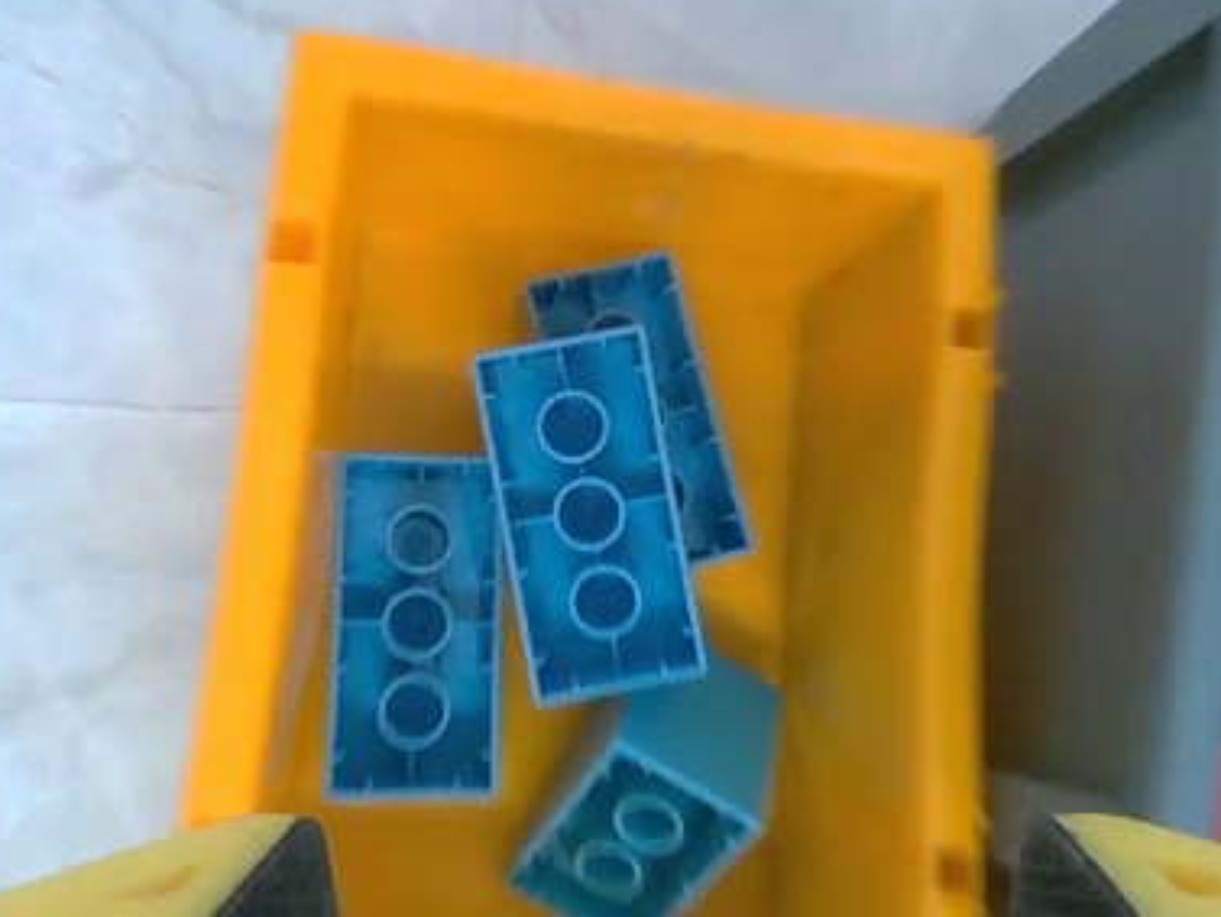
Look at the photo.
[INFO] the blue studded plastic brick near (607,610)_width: 30 mm
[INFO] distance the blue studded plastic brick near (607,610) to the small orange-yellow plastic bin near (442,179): 83 mm
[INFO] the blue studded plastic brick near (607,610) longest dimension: 64 mm
